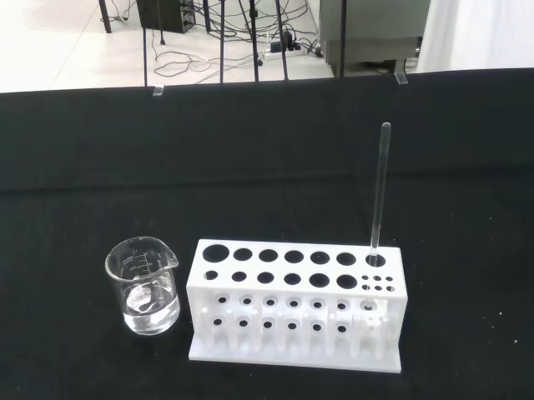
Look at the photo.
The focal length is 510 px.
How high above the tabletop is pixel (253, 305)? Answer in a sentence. Its height is 6.6 centimetres.
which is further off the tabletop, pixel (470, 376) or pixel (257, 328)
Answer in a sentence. It's pixel (257, 328).
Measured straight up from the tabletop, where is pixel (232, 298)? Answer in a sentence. It's 7.5 centimetres up.
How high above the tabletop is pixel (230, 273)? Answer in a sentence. Its height is 8.9 centimetres.
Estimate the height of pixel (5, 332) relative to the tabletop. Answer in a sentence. It's 0.0 centimetres up.
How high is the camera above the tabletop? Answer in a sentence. The camera is at 50.4 centimetres.
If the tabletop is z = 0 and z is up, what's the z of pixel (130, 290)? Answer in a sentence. It's 7.5 centimetres up.
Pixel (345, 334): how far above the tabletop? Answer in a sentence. Its height is 1.8 centimetres.
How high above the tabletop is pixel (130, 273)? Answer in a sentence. Its height is 6.2 centimetres.
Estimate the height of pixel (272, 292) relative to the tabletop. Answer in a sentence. Its height is 8.6 centimetres.
